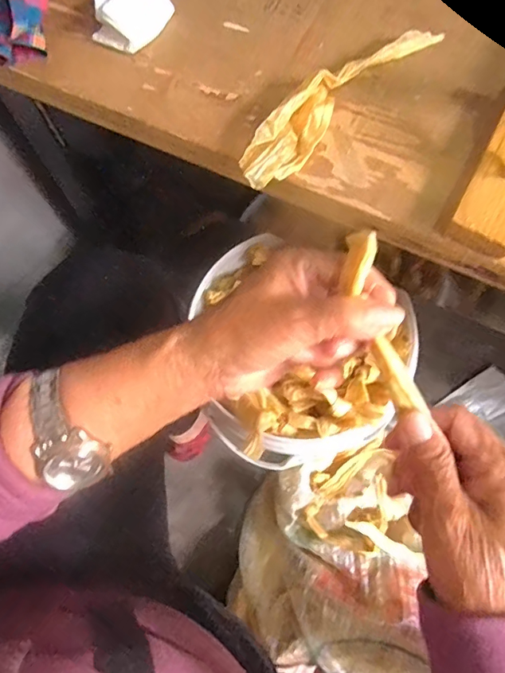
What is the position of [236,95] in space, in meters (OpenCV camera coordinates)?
(-0.014, -0.203, 0.396)

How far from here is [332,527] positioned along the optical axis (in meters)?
0.651

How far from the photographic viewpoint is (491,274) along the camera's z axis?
13.66 inches

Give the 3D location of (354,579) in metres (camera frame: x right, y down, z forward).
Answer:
(0.130, 0.313, 0.605)

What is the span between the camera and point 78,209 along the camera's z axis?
0.662 m

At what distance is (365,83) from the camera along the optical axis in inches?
15.53

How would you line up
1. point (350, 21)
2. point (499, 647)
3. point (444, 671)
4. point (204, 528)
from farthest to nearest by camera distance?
point (204, 528) > point (350, 21) > point (444, 671) > point (499, 647)

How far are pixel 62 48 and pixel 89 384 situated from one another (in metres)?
0.338

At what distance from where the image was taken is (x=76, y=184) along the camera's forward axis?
24.95 inches

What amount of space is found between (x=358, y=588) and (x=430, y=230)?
0.470 meters

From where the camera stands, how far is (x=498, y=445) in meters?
0.238

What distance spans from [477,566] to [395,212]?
0.240 m

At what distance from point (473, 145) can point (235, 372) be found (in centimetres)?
27.0

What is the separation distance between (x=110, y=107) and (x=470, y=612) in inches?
16.78

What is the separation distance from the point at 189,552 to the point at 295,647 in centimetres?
19.8

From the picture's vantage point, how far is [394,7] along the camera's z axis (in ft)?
1.388

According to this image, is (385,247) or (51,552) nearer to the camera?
(51,552)

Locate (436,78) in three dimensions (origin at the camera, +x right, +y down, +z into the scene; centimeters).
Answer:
(15.4, -21.7, 39.5)

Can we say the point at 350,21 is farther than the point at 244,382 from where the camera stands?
Yes

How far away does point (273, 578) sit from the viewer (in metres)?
0.652

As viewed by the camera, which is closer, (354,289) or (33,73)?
(354,289)

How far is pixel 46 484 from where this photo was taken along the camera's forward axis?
0.887 ft

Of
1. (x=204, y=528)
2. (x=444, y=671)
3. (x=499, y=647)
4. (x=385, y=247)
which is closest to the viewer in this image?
(x=499, y=647)
